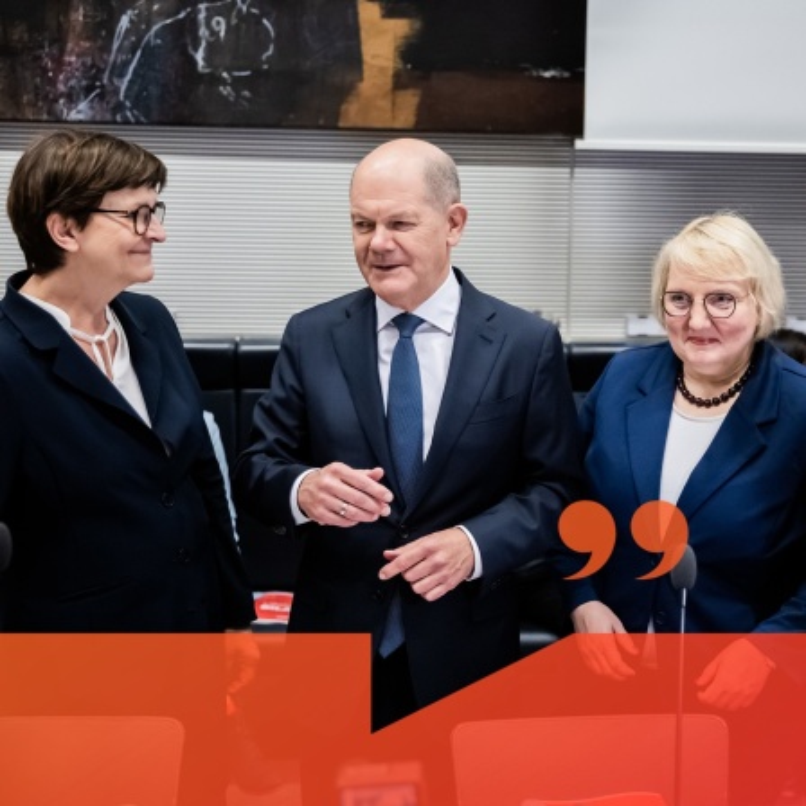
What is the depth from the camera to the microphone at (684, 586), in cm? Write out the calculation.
Edge pixels: (685, 547), (685, 632)
Real size across the line of sight ~ 11.1 cm
Apparent size = 632 - 547 = 85 px
Focal length ~ 1090 px
Distance = focal length * real size / apparent size = 1090 * 11.1 / 85 = 142.3 cm
